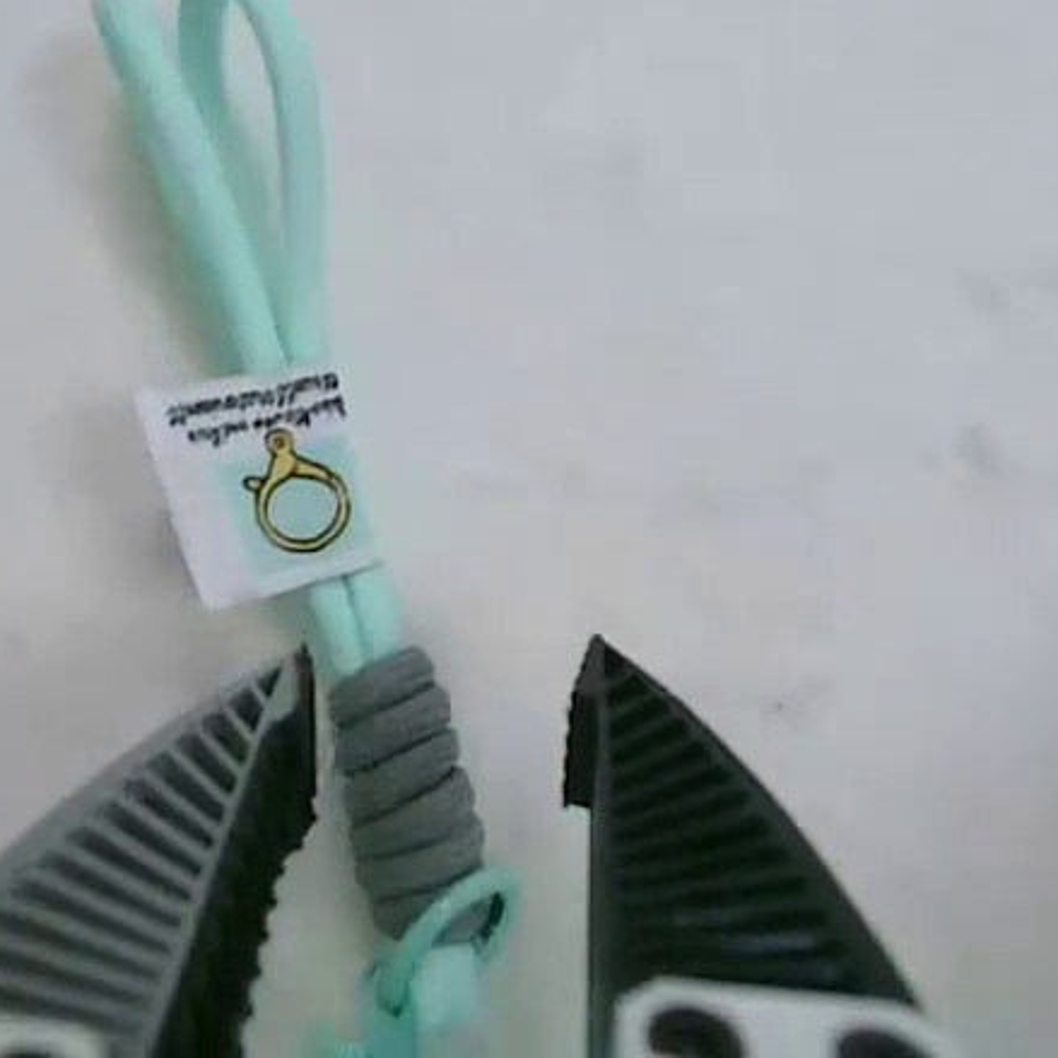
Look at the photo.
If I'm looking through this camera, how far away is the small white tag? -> Roughly 5.7 in from the viewpoint.
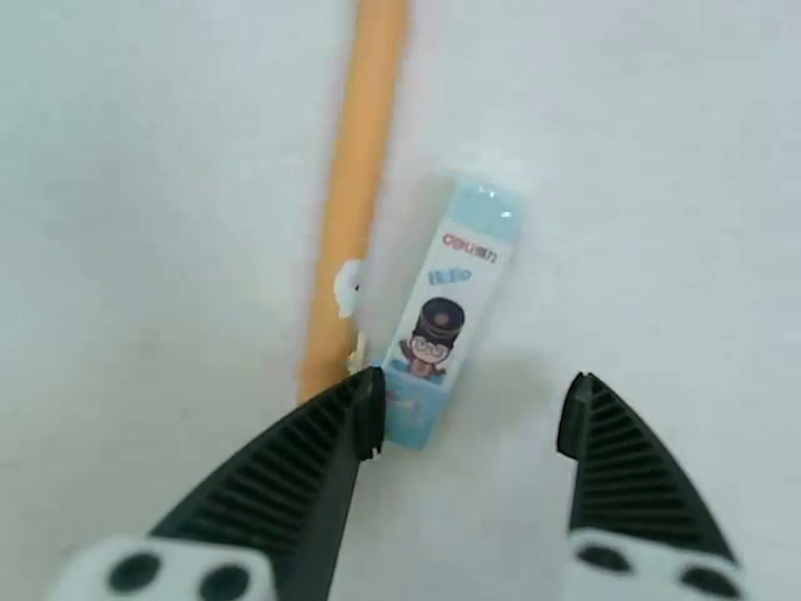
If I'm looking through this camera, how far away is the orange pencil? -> Roughly 5.0 in from the viewpoint.
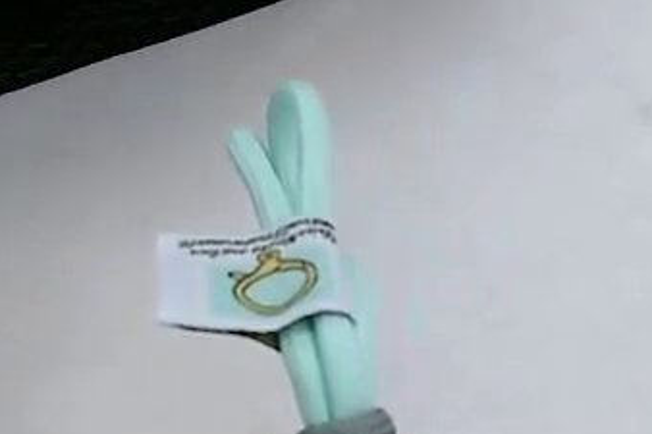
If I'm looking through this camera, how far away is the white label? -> Roughly 5.5 in from the viewpoint.
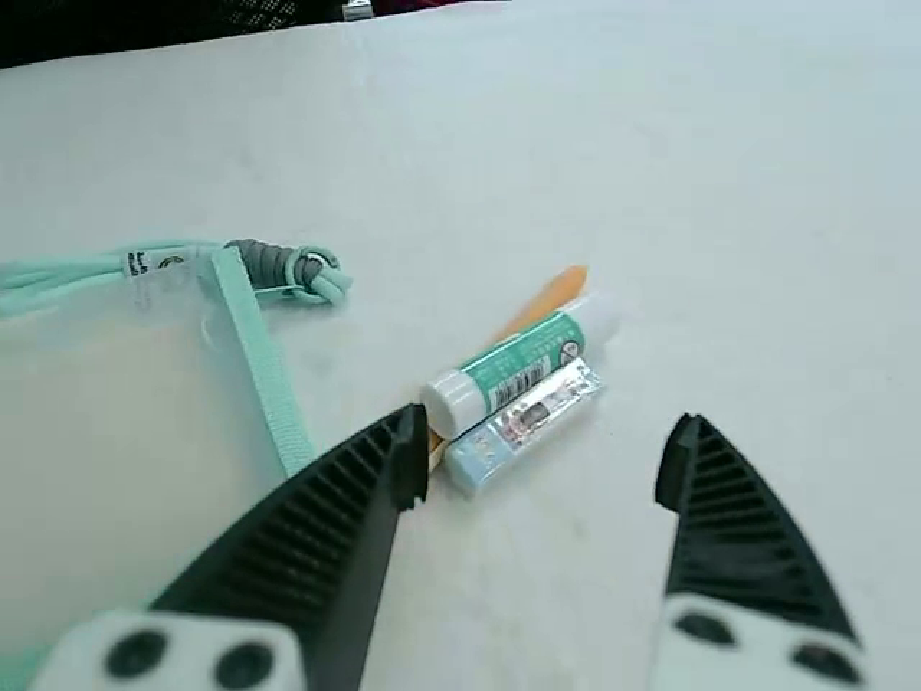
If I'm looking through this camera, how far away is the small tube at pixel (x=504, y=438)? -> Roughly 8.0 in from the viewpoint.
